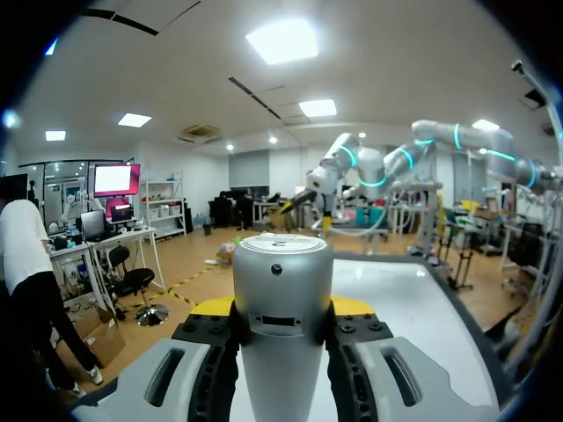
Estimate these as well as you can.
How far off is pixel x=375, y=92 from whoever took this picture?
Maybe 217.0 centimeters.

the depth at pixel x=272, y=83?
Depth: 213.2 centimeters.

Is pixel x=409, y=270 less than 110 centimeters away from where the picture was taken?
yes

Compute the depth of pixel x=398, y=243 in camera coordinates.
Depth: 342.5 centimeters.

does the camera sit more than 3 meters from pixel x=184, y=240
yes

